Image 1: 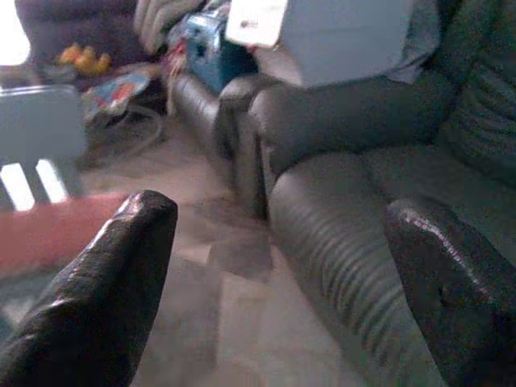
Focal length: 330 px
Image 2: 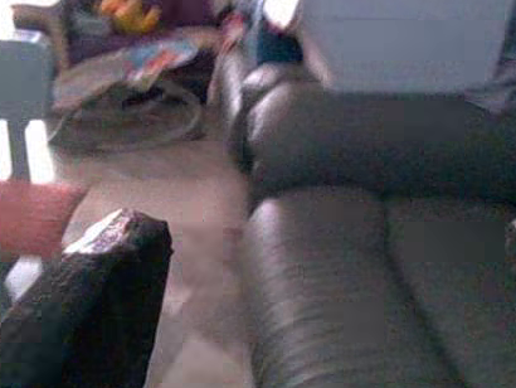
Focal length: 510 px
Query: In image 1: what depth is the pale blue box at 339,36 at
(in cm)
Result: 79.8
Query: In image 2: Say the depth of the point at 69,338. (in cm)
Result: 6.4
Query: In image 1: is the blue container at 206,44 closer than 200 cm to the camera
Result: Yes.
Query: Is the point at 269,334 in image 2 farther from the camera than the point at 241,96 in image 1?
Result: No.
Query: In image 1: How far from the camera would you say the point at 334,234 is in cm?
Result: 59.0
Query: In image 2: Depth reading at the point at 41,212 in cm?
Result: 102.9
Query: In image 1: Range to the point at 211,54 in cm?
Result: 121.4
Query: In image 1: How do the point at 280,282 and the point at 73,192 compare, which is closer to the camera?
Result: point at 73,192
